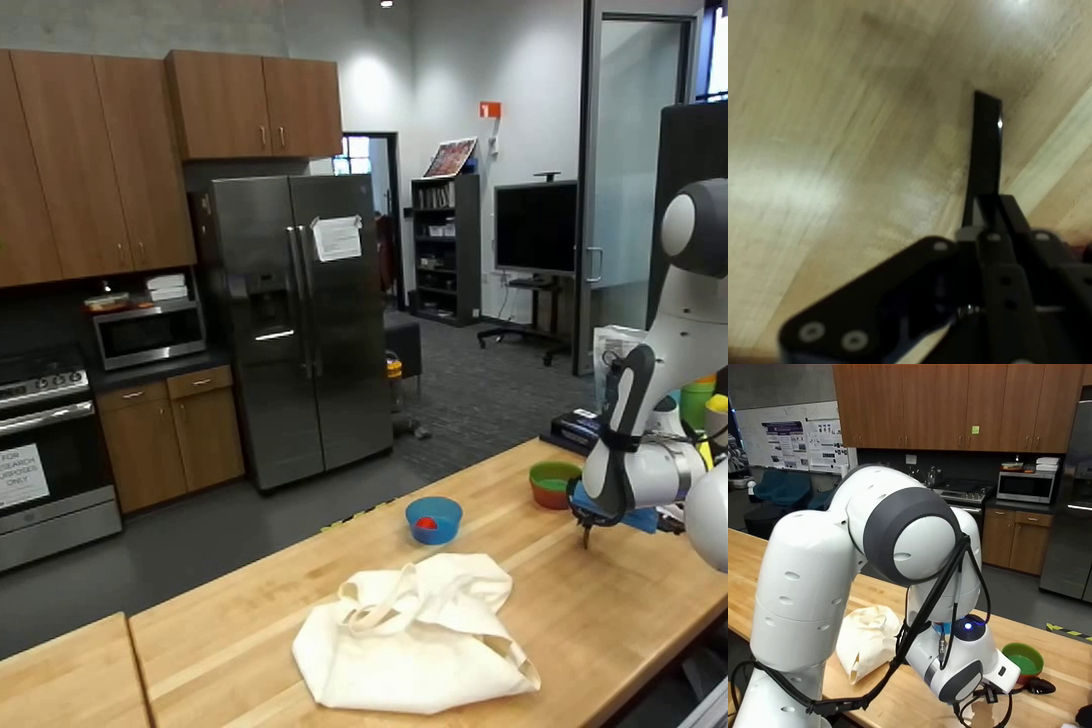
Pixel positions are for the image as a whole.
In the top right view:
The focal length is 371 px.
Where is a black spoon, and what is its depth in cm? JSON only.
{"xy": [986, 141], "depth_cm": 16.9}
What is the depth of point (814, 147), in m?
0.151
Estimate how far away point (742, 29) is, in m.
0.119
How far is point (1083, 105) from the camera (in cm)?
17.6
